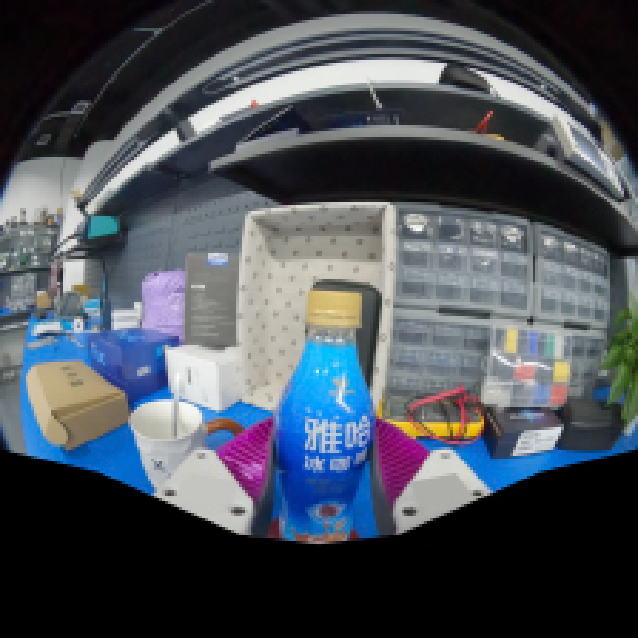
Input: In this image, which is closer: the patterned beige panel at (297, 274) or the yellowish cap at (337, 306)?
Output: the yellowish cap
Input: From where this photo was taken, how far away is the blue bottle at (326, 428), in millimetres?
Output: 119mm
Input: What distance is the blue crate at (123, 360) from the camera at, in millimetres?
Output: 424mm
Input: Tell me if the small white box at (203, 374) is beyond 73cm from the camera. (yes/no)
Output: no
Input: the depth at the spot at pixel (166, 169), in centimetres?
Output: 88.8cm
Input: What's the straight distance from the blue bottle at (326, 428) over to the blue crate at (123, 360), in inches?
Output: 21.5in
